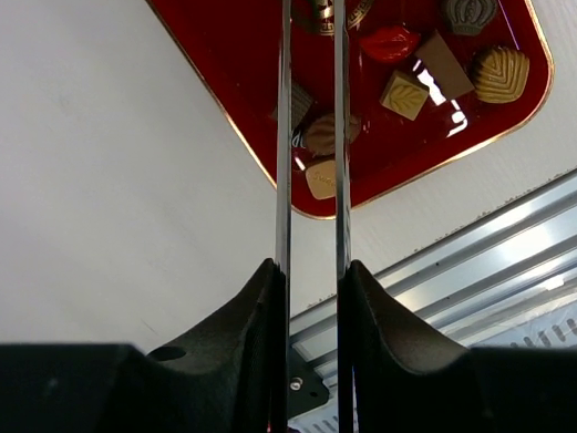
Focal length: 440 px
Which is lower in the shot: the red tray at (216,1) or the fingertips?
The fingertips.
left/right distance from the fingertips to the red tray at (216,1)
5.4 cm to the left.
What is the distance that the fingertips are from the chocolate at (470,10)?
15.9 cm.
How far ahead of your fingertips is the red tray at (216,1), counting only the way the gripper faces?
16.7 cm.
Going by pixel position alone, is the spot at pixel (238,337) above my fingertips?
No.
